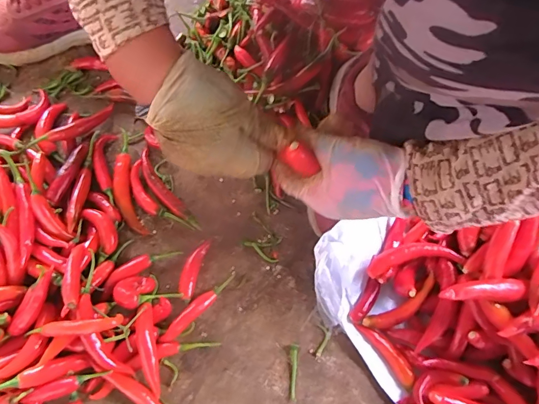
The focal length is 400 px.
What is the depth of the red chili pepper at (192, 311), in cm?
45.1
